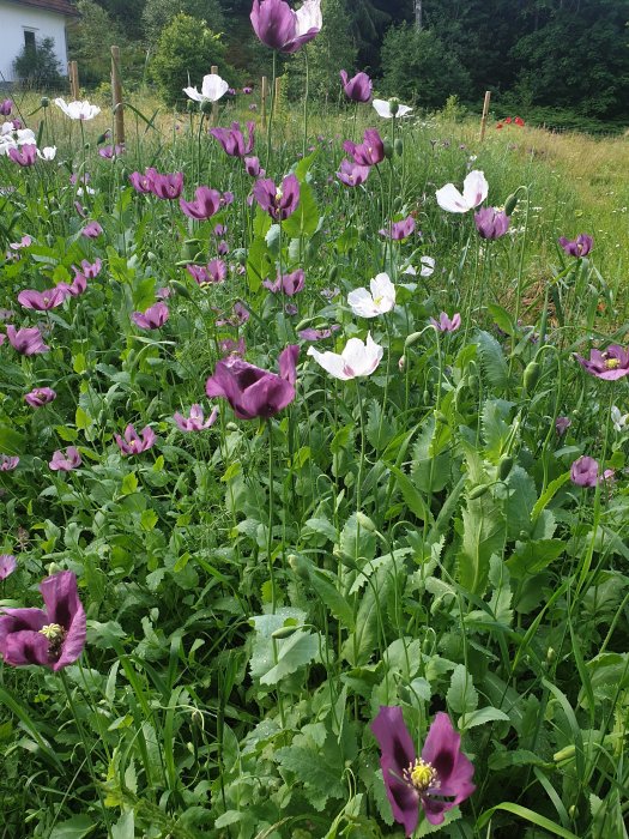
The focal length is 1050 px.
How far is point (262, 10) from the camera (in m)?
1.652
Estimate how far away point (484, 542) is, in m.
1.426
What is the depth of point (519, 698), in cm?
137.6
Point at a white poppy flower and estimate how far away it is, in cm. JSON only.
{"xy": [350, 358], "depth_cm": 144.4}
